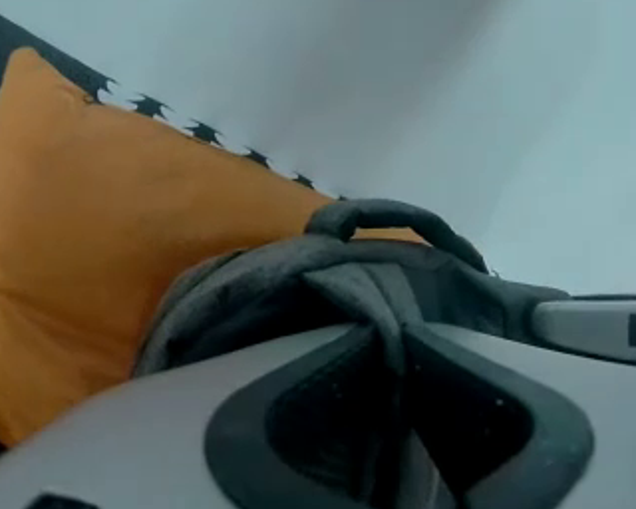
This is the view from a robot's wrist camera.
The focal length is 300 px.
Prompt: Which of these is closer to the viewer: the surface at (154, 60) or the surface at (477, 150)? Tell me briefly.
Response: It's the surface at (154, 60).

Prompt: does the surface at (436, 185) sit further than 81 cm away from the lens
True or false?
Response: False.

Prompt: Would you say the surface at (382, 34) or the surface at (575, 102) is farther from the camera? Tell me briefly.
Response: The surface at (575, 102), it's more distant.

